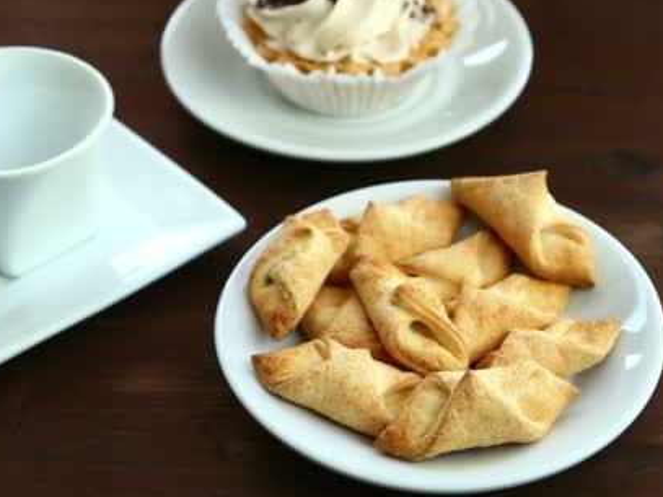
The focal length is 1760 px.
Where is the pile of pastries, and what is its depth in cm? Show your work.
Location: (430, 318)
Edges: (264, 325), (616, 321)
Apparent size = sqrt((616 - 264)^2 + (325 - 321)^2) = 352 px
Real size ≈ 12.3 cm
Distance = focal length * real size / apparent size = 1760 * 12.3 / 352 = 61.5 cm
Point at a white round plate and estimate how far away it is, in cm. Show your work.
Location: (347, 139)
Edges: (171, 90), (523, 83)
Apparent size = sqrt((523 - 171)^2 + (90 - 83)^2) = 352 px
Real size ≈ 15.4 cm
Distance = focal length * real size / apparent size = 1760 * 15.4 / 352 = 77.0 cm
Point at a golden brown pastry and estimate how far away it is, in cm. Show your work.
Location: (476, 411)
Edges: (377, 439), (574, 387)
Apparent size = sqrt((574 - 377)^2 + (439 - 387)^2) = 204 px
Real size ≈ 6.7 cm
Distance = focal length * real size / apparent size = 1760 * 6.7 / 204 = 57.8 cm
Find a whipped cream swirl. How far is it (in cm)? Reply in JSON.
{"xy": [339, 8], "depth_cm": 75.4}
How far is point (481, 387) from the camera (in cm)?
57.7
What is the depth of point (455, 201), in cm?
67.1
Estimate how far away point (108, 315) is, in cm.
65.1
